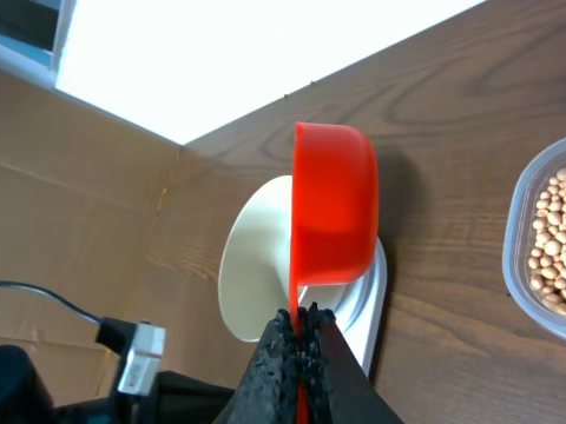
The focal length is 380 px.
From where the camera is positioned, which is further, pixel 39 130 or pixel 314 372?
pixel 39 130

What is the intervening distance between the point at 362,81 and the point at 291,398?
51.0cm

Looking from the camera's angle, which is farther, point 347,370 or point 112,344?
point 112,344

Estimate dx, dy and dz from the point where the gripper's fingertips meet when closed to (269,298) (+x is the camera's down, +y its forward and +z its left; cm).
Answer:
(6.4, 34.2, 1.7)

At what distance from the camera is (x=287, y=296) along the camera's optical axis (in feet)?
1.456

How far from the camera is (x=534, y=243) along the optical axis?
223 mm

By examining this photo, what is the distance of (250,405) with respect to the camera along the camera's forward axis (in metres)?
0.062

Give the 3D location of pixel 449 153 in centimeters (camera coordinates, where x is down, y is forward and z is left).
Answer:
(-5.6, 36.6, -16.2)

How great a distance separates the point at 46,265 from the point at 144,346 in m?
0.809

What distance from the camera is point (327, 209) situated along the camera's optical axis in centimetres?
9.7

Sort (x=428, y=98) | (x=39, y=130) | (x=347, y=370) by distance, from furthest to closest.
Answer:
(x=39, y=130) → (x=428, y=98) → (x=347, y=370)

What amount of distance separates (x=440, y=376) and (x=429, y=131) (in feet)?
0.776

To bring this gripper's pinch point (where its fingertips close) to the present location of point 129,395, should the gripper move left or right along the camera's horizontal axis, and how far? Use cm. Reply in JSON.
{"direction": "left", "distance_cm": 12.8}

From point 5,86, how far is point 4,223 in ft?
1.059

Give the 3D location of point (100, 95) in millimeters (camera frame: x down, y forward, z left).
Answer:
(-284, 937, 445)

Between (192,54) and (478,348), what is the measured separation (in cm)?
59.7

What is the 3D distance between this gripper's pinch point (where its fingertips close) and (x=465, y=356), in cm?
25.4

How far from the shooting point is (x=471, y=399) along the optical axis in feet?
0.914

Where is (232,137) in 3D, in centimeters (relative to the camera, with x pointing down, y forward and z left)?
(-16.3, 83.3, 10.8)

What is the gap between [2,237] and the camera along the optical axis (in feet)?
2.958

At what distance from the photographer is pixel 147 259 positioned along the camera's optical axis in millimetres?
1029

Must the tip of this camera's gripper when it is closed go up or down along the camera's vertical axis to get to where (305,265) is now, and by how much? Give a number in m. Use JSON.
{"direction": "up", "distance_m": 0.021}

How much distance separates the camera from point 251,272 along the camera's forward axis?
0.447 meters

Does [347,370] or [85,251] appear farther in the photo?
[85,251]

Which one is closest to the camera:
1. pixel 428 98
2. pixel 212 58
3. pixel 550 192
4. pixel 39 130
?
pixel 550 192

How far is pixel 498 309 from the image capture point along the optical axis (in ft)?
0.933

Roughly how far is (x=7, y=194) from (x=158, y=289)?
1.384 ft
